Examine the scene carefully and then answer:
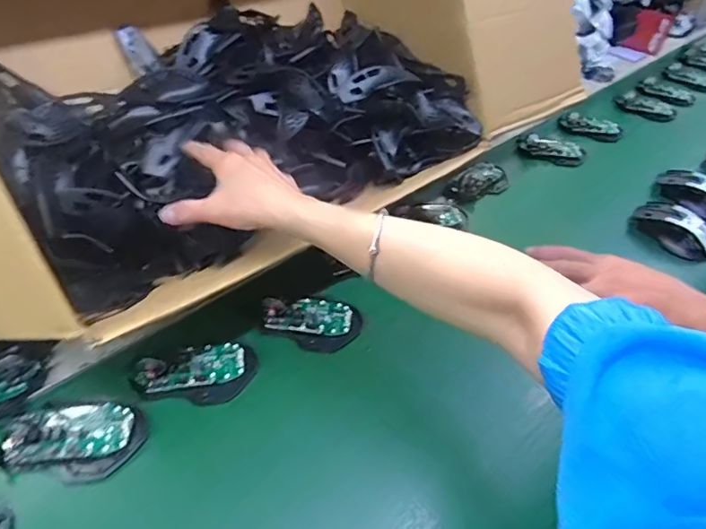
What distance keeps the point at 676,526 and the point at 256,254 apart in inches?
14.38

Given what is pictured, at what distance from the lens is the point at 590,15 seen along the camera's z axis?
114.5cm

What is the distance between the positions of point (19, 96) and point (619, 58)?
1.235 metres

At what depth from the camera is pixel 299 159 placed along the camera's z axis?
613mm

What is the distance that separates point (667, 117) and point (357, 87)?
2.477 ft

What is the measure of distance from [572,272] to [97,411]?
1.648ft

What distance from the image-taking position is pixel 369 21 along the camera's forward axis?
2.290 ft

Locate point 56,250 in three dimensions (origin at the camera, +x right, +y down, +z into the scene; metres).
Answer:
(-0.270, -0.013, 0.469)

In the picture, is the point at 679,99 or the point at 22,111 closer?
the point at 22,111

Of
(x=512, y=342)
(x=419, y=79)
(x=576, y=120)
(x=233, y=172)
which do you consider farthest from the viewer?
(x=576, y=120)

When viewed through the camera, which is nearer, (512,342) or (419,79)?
(512,342)

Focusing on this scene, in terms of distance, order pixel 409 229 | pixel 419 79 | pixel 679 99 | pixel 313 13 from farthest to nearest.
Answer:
pixel 679 99
pixel 313 13
pixel 419 79
pixel 409 229

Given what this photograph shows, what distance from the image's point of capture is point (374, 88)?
58.6 centimetres

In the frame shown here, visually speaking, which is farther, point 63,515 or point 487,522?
point 487,522

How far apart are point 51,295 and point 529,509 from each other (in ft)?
1.454

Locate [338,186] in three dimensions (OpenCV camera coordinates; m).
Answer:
(-0.017, -0.096, 0.620)

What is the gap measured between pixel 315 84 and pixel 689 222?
1.796ft

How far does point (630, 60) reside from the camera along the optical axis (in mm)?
1228

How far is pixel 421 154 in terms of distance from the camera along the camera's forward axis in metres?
0.597

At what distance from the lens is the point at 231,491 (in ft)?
1.454

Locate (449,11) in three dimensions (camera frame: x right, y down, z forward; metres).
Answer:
(0.117, -0.306, 0.609)

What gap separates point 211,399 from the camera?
1.578 ft

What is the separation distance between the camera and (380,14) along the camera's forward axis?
0.688m
